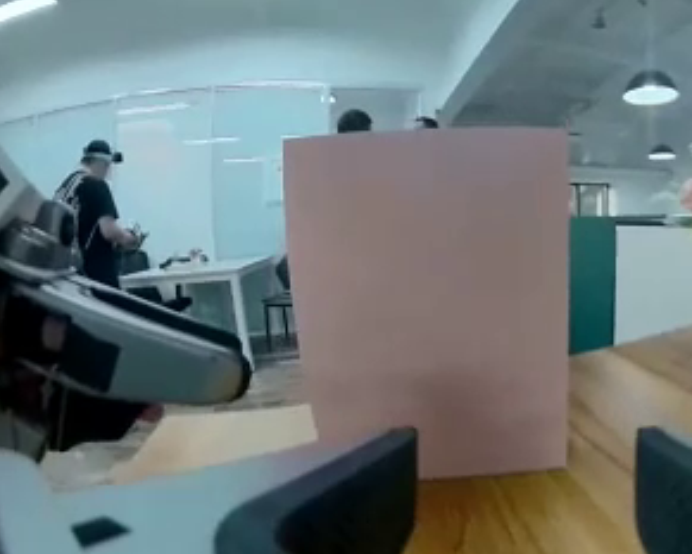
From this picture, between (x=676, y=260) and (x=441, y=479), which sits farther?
(x=676, y=260)

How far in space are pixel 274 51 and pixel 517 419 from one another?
3.95 meters

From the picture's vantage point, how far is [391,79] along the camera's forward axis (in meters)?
3.33

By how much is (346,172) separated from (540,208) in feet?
0.52

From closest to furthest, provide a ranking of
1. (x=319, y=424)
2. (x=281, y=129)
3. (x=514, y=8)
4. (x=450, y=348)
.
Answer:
(x=450, y=348) → (x=319, y=424) → (x=514, y=8) → (x=281, y=129)

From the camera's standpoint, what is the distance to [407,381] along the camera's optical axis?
311 millimetres

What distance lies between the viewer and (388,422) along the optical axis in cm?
32.6

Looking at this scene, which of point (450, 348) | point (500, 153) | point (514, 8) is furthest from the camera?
point (514, 8)

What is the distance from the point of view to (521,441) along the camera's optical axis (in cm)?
28.8

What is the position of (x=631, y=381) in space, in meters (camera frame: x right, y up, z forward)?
(0.371, -0.159, 0.375)

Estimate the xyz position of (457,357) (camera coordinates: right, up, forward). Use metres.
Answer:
(0.089, -0.070, 0.291)

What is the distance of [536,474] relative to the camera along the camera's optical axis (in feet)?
0.94

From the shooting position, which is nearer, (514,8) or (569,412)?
(569,412)

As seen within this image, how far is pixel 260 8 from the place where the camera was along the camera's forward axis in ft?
10.81

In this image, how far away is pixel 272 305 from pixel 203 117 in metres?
1.93

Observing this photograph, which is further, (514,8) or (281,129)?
(281,129)

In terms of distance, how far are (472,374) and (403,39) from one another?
150.69 inches

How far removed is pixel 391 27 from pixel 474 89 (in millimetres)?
1226

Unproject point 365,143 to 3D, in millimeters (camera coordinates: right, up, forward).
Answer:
(10, 104, 284)

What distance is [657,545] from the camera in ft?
0.17

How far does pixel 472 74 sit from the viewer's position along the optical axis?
2.44 metres

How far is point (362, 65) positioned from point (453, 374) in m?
3.71

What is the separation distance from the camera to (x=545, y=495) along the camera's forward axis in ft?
0.85
